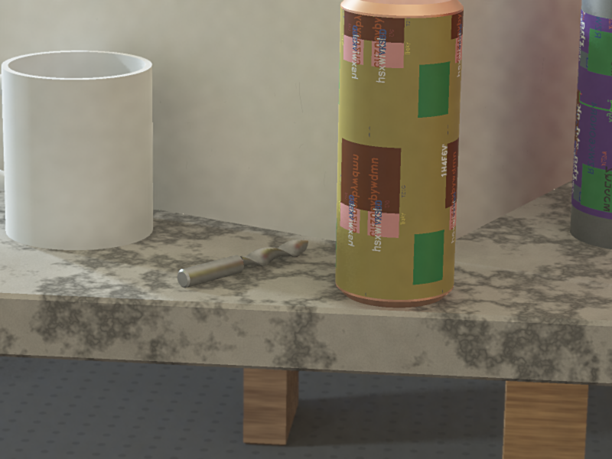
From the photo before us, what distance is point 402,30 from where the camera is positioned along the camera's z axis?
2.814ft

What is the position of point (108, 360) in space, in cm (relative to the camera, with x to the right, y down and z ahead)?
(-8.8, 5.9, 91.1)

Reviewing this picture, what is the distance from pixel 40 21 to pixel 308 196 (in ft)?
0.58

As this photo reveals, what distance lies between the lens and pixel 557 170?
1.10 metres

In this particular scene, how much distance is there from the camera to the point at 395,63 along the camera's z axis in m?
0.86

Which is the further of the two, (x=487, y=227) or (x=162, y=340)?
(x=487, y=227)

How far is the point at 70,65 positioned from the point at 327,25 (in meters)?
0.14

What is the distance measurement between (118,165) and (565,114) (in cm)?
26.3

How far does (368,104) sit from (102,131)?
0.15m

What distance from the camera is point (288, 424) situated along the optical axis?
9.747 ft

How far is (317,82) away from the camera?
98.1cm

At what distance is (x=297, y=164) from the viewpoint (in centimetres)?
99.7

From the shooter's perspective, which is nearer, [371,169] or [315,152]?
[371,169]

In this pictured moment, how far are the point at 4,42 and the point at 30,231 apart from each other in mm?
141

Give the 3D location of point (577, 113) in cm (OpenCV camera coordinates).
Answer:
(13.2, -5.7, 99.7)

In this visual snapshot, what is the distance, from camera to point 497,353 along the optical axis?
35.02 inches

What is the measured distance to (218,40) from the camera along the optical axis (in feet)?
3.29

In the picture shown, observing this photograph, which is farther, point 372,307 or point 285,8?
point 285,8

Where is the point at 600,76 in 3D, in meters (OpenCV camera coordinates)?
(0.140, -0.073, 0.972)

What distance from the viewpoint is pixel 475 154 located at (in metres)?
1.01

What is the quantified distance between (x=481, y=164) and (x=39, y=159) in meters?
0.22
